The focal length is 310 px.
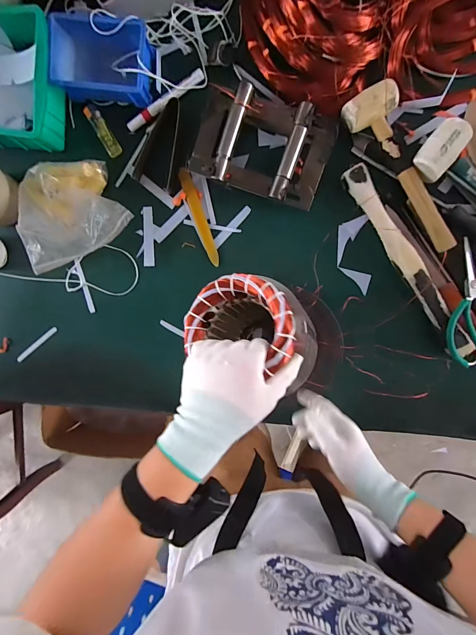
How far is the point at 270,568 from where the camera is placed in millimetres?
272

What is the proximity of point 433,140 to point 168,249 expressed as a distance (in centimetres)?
42.9

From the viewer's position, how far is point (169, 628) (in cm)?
20.9

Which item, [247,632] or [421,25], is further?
[421,25]

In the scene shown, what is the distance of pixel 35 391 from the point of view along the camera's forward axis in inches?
23.02

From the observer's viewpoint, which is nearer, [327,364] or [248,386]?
[248,386]

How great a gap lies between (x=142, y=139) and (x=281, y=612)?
60.8 centimetres

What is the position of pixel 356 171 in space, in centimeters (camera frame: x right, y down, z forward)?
(17.5, -21.5, 46.2)

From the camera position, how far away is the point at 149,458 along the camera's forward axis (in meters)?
0.31

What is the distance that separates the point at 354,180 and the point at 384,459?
48.48 inches

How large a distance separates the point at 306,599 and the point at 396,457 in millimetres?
1268

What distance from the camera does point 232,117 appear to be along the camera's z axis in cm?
45.1

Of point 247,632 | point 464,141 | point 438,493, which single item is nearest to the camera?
point 247,632

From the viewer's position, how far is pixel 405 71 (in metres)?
0.46

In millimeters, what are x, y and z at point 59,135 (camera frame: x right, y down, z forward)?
(-289, -295, 509)

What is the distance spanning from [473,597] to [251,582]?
0.963 ft

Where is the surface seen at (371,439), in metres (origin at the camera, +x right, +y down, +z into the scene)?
(0.554, 0.504, 1.302)

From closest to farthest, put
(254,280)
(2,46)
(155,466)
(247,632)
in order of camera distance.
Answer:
(247,632) < (155,466) < (254,280) < (2,46)

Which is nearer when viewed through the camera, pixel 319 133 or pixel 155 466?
pixel 155 466

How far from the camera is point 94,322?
565 mm

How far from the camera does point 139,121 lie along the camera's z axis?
50.3 cm

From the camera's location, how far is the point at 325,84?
1.521ft

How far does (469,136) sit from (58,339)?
724 millimetres
